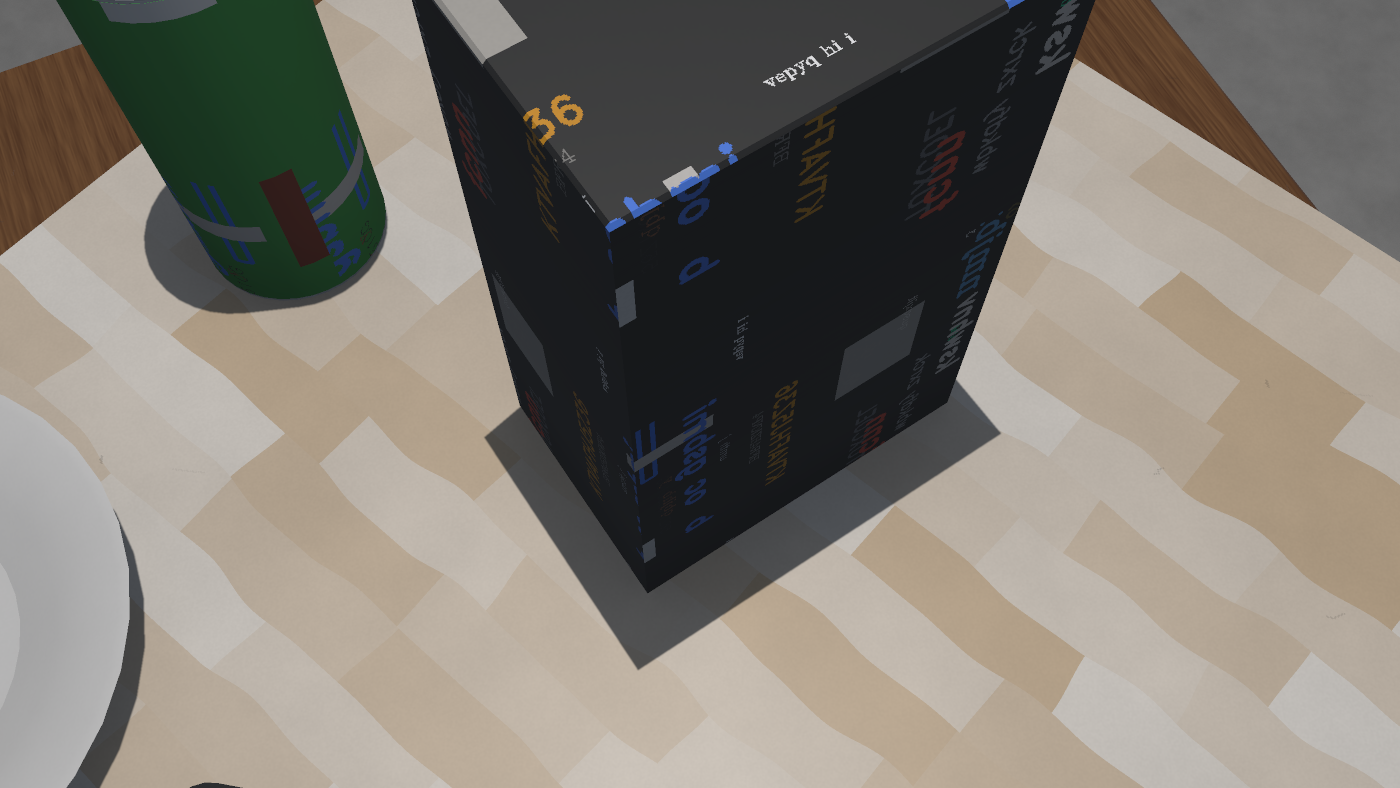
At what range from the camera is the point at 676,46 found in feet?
0.748

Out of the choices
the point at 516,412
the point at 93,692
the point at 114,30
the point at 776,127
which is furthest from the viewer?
the point at 516,412

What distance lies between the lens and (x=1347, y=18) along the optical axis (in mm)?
1336

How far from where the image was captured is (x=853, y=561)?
0.377m

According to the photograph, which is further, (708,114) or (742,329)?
(742,329)

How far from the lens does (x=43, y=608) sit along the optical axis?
0.363 metres

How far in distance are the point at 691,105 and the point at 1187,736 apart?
226 mm

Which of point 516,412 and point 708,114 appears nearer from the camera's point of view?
point 708,114

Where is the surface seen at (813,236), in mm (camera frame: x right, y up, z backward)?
(21, 29, -257)

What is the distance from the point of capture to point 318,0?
463 mm

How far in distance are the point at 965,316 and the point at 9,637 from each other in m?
0.257

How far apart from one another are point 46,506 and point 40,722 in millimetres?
57

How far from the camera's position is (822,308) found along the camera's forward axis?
11.32 inches

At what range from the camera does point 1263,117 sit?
1.286m

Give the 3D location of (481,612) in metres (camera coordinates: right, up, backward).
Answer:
(-0.057, -0.057, -0.371)

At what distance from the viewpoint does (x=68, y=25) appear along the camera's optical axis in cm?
133.2

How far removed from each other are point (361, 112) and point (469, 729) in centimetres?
19.8

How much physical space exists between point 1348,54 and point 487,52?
1.290 meters

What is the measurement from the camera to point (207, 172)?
0.350m

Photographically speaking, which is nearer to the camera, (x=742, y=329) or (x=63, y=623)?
(x=742, y=329)

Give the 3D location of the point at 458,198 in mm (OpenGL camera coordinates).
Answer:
(-73, 59, -428)

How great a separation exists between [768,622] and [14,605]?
0.196 metres

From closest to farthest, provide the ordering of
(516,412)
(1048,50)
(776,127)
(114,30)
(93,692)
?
(776,127), (1048,50), (114,30), (93,692), (516,412)
